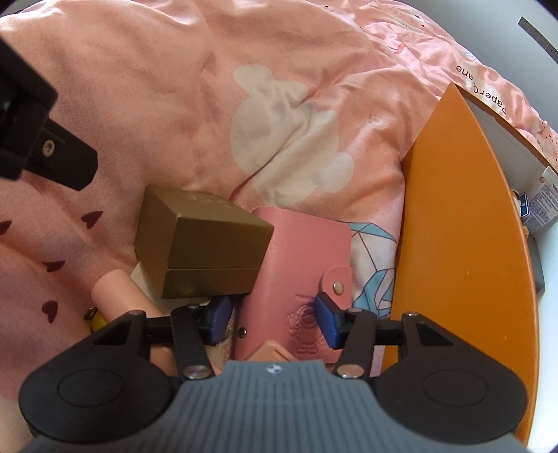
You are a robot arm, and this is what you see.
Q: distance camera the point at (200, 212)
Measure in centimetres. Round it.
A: ~12 centimetres
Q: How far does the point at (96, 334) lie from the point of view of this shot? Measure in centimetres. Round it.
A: ~7 centimetres
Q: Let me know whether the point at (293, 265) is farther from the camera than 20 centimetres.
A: No
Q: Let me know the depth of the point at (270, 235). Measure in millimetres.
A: ~135 millimetres
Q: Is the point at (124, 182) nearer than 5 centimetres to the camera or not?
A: No
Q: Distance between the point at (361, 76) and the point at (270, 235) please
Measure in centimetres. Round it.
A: ~21 centimetres
